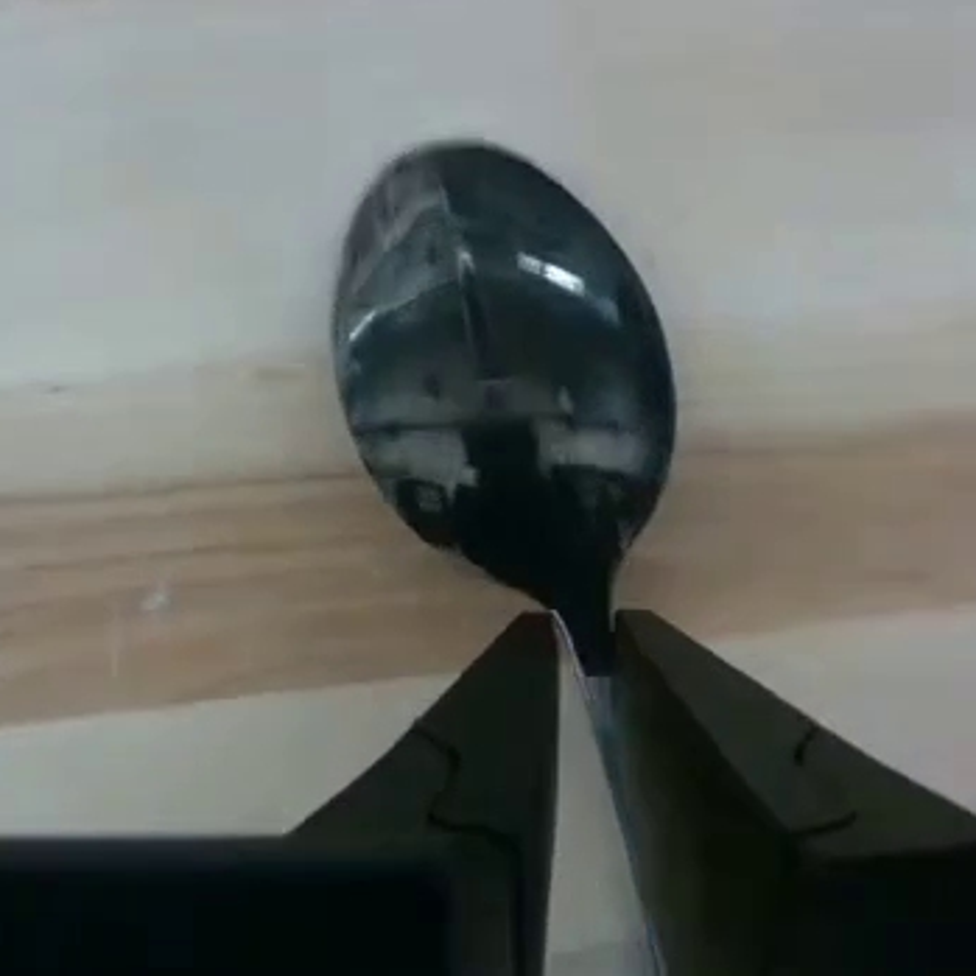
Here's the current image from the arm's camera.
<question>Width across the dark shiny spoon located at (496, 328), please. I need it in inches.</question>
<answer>approximately 1.9 inches</answer>
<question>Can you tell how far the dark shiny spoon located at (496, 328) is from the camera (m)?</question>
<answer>approximately 0.101 metres</answer>
